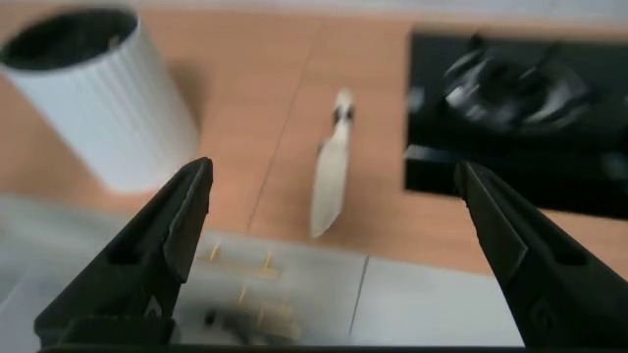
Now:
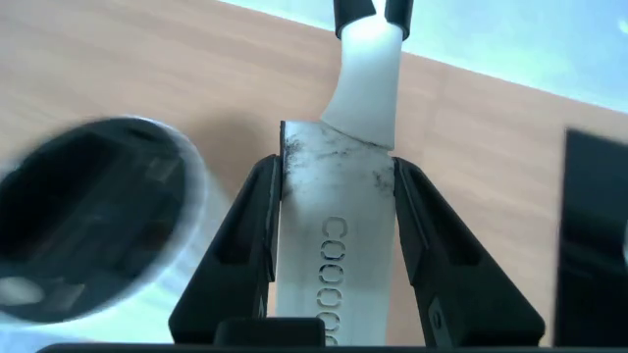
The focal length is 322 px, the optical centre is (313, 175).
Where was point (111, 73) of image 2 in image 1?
hidden
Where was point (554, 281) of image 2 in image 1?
[406, 91]
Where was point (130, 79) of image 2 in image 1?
hidden
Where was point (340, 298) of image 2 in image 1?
out of view
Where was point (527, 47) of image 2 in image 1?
out of view
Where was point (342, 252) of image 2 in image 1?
out of view
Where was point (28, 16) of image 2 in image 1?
out of view
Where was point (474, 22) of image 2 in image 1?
out of view
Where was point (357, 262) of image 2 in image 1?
out of view
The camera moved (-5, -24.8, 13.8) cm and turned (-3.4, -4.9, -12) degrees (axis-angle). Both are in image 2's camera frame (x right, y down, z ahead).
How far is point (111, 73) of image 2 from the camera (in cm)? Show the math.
Match in image 1: hidden, so can't triangulate
Depth by eye ~ 56.8 cm
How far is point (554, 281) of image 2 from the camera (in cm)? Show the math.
Match in image 1: (406, 91)
Lens distortion: small
Without the rotation = (406, 91) rotated by (3.4, 4.9, 12) degrees = (457, 93)
Disparity in y = 93 - 281 = -188 px
Pixels from centre = 93 - 175 = -82 px
Depth = (focal length * move down - pixels from centre * move ahead) / disparity = (322 * (-24.8) - (-82) * 13.8) / (-188) = (-7985.6 - (-1131.6)) / (-188) = -6854 / (-188) = 36.5 cm
